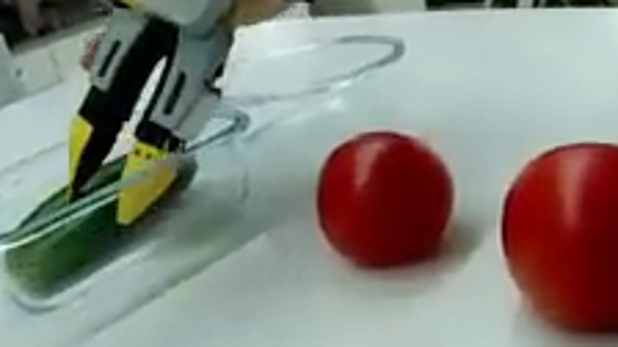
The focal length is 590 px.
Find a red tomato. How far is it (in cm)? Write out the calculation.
Location: (387, 183)
Endpoints: (318, 199), (451, 199)
Apparent size = 451 - 318 = 133 px
True size: about 6.4 cm
Distance from the camera = focal length * true size / apparent size = 590 * 6.4 / 133 = 28.4 cm
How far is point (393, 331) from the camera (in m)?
0.237
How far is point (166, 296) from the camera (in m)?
0.304
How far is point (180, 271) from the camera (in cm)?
32.6
